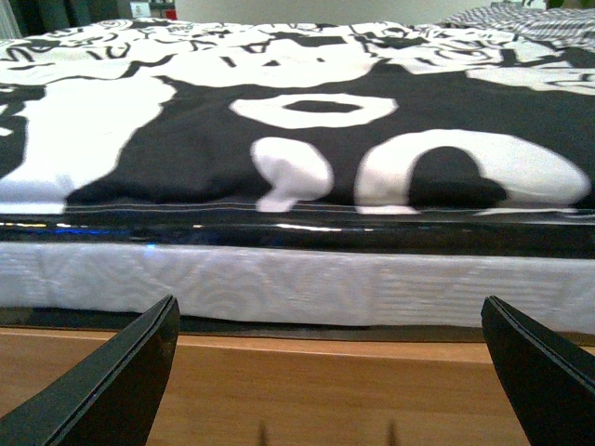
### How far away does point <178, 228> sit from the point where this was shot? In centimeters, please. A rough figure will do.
I'd say 20 centimeters.

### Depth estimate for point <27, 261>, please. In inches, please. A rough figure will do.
Depth: 8 inches.

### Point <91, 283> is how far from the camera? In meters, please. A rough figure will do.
The depth is 0.22 meters.

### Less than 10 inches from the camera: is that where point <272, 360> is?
Yes

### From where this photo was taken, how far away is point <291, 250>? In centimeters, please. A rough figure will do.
20 centimeters.

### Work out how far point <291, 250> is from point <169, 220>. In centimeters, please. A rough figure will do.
Roughly 7 centimeters.

